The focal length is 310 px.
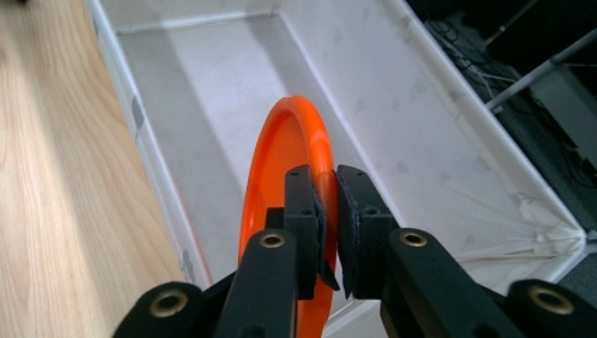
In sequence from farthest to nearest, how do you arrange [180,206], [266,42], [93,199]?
[266,42] → [93,199] → [180,206]

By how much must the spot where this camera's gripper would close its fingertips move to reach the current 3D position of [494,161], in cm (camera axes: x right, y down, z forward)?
(17.7, -1.4, 17.4)

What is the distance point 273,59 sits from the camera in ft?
1.54

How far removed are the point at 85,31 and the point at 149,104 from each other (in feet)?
0.46

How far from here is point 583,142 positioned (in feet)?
4.14

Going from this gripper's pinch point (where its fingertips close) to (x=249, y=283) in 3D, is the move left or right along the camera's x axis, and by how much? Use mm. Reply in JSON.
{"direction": "left", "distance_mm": 18}

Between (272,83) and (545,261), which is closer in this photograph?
(545,261)

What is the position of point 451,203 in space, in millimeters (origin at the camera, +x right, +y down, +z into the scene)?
(172, 39, 343)

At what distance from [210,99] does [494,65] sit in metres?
1.95

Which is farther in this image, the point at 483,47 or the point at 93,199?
the point at 483,47

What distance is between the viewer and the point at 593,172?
1.60 meters

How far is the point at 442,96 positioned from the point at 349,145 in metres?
0.16

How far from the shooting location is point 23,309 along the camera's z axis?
277 millimetres

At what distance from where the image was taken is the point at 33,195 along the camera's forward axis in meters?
0.31

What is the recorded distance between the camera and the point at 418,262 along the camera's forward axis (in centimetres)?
6.3

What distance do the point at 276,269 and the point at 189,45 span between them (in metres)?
0.45

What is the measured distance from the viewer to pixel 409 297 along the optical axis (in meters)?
0.06

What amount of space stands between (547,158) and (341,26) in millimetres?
1741

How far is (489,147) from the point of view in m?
0.28

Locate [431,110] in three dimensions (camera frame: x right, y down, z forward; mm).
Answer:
(143, -62, 328)

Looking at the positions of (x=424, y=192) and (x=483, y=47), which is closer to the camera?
(x=424, y=192)

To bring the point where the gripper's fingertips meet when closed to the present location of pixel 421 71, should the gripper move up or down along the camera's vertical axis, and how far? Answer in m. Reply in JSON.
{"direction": "up", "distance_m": 0.110}

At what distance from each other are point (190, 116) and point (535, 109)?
1991mm

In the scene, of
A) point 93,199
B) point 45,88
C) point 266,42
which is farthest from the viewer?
point 266,42

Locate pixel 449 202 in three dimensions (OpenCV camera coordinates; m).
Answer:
(0.171, 0.038, 0.344)

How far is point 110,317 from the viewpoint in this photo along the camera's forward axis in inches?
11.53

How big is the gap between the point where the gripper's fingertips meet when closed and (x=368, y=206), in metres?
0.03
